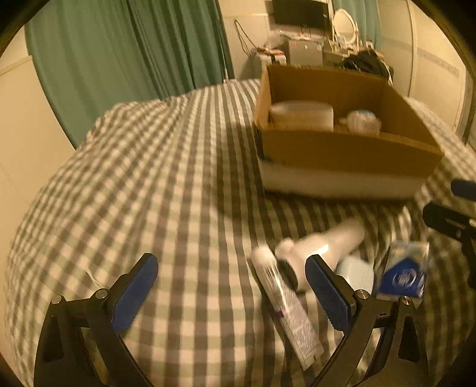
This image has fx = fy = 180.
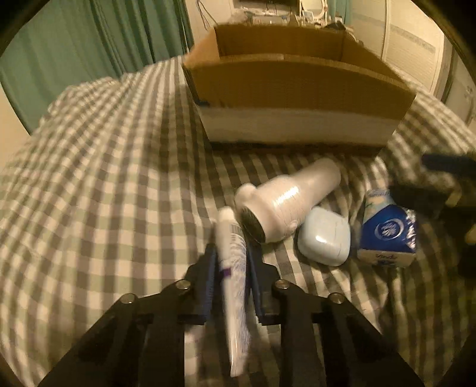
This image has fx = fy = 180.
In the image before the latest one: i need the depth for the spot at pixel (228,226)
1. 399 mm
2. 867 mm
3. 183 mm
3

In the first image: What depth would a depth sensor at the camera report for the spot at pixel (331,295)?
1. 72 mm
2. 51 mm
1

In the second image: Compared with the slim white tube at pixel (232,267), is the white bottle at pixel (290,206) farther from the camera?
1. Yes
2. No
1

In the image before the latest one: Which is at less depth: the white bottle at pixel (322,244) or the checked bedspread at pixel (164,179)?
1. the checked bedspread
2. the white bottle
2

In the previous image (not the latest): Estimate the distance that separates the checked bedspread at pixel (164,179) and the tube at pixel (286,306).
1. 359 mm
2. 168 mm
2

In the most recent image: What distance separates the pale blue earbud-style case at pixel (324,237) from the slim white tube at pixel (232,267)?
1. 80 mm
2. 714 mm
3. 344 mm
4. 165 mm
1

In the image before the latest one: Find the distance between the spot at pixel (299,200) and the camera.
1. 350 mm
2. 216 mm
2

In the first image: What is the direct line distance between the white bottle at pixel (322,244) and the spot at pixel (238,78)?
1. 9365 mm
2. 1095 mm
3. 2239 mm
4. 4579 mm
3

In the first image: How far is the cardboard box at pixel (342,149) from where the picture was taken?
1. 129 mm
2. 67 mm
1

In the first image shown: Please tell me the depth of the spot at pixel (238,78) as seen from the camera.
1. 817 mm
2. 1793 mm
2

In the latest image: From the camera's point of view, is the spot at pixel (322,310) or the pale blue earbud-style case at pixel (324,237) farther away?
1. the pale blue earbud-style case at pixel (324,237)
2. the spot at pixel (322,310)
1

